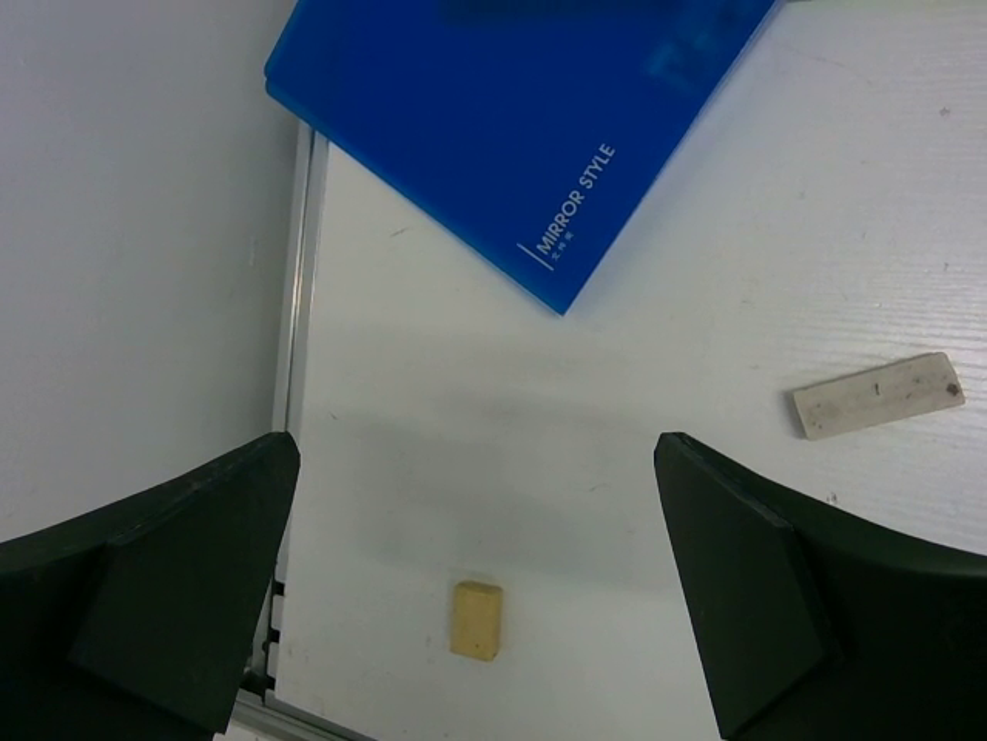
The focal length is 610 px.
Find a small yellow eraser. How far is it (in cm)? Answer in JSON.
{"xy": [478, 619], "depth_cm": 28.2}
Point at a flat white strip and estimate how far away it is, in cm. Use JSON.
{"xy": [879, 395], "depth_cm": 22.2}
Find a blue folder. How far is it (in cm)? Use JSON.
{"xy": [525, 108], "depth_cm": 27.4}
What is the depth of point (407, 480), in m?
0.310
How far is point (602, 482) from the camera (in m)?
0.271
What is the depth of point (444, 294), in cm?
30.2
